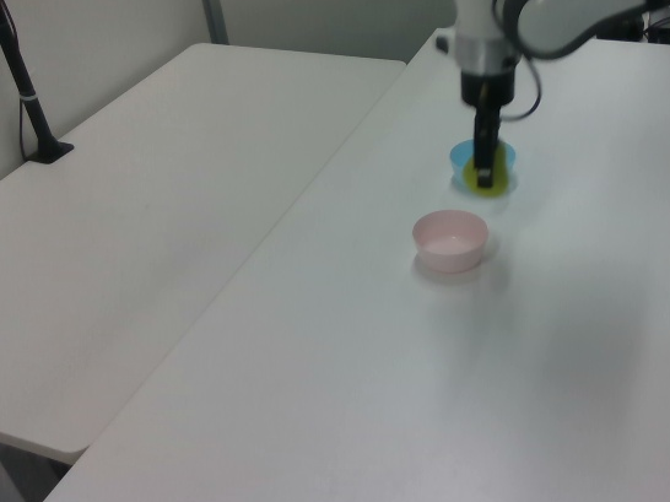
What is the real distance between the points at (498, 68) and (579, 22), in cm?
16.4
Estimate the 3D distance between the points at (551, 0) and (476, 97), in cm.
21.4
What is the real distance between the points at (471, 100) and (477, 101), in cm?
1.0
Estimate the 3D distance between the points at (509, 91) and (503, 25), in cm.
9.9
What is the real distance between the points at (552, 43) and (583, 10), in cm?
4.8
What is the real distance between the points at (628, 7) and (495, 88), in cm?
22.5
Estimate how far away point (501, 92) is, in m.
0.996
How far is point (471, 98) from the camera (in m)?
1.010
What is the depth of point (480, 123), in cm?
101.9
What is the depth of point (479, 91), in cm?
99.7
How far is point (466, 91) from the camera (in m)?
1.010
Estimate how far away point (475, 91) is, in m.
1.000
